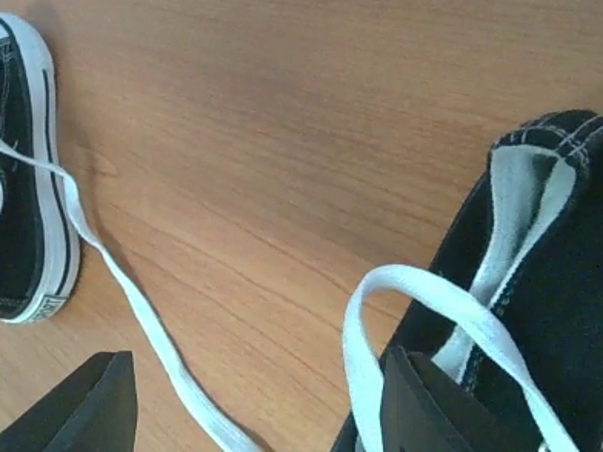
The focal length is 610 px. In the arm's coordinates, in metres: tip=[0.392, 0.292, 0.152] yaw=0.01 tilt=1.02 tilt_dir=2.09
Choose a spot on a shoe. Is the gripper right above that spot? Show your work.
Shoe: pixel (16, 275)
Where the gripper would land: (522, 401)
Gap right in the image ≈ -0.249 m
Gap up in the image ≈ 0.066 m
Image right, in the arm's axes = (cos(yaw), sin(yaw)) = (cos(0.01), sin(0.01)) = (1.000, 0.010)
Image up, in the arm's axes = (-sin(yaw), cos(yaw)) = (-0.010, 1.000)
Move = gap right · image right + gap up · image up = -0.249 · (1.000, 0.010) + 0.066 · (-0.010, 1.000) = (-0.250, 0.064) m
New position = tip + move = (0.392, 0.292) + (-0.250, 0.064) = (0.142, 0.356) m
Length of the move = √((-0.250)² + 0.064²) = 0.258 m
Lined up (within 0.02 m)? 0.258 ≥ 0.02, so no
